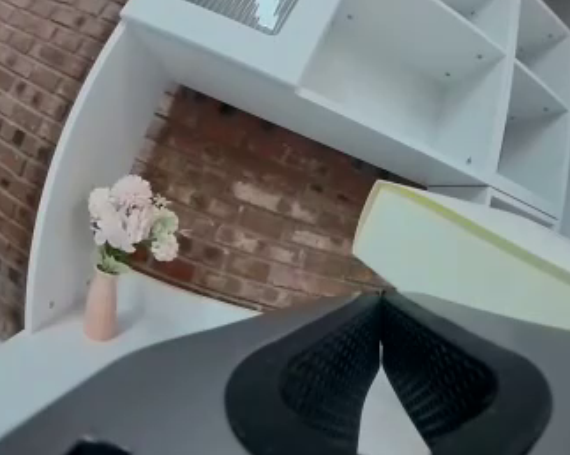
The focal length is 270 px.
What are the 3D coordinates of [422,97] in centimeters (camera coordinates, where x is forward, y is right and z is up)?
(61.4, 37.3, 35.9)

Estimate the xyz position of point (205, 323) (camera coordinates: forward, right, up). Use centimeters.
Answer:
(62.3, -17.8, -21.2)

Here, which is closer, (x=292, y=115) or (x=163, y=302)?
(x=292, y=115)

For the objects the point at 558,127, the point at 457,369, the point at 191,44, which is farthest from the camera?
the point at 558,127

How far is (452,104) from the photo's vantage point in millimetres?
560

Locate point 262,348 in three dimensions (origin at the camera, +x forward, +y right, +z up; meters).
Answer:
(0.079, -0.007, -0.034)

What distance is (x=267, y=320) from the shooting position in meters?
0.096

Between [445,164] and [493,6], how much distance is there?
0.579 metres

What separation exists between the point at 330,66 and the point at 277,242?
477 millimetres

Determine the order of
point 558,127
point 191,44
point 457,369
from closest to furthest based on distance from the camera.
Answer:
point 457,369
point 191,44
point 558,127

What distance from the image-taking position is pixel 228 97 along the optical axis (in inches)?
21.72

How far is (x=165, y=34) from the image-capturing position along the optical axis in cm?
33.7

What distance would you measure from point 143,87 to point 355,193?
56.3 cm

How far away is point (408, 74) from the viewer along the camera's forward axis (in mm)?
600

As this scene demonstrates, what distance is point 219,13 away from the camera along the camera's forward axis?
0.334 m

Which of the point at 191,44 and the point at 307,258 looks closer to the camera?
the point at 191,44

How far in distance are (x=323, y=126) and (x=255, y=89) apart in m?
0.147

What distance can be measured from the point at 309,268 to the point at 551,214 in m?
0.648

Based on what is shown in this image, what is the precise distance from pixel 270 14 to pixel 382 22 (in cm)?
33.2

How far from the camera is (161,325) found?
23.09 inches

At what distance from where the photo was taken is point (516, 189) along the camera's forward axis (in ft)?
1.387

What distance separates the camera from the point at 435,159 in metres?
0.408

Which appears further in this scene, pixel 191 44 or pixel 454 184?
pixel 454 184
